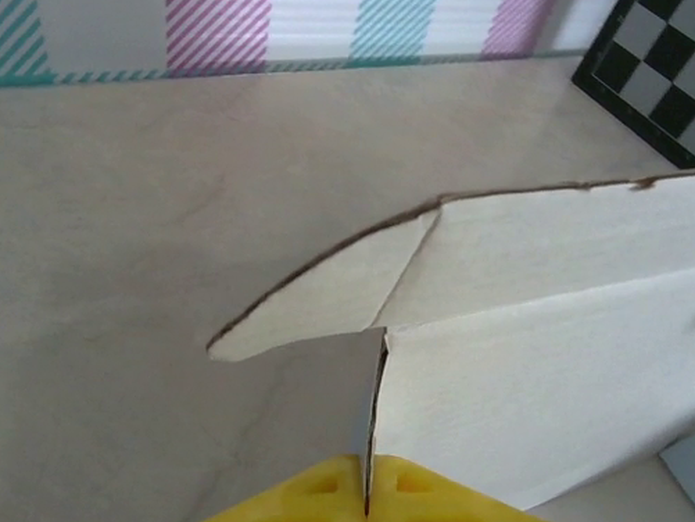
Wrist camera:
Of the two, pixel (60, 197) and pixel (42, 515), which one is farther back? My answer is pixel (60, 197).
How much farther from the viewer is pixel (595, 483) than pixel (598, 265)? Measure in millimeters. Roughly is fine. Roughly 146 millimeters.
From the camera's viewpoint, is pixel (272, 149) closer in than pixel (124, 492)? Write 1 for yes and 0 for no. 0
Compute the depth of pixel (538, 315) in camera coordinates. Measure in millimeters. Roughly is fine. Somewhere near 93 millimeters.
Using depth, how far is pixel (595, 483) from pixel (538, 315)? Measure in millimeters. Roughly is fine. About 185 millimeters, straight-line.
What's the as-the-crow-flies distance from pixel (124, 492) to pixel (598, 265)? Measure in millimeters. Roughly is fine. 222 millimeters or so.
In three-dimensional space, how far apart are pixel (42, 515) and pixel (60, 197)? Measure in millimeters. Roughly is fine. Somewhere around 188 millimeters.
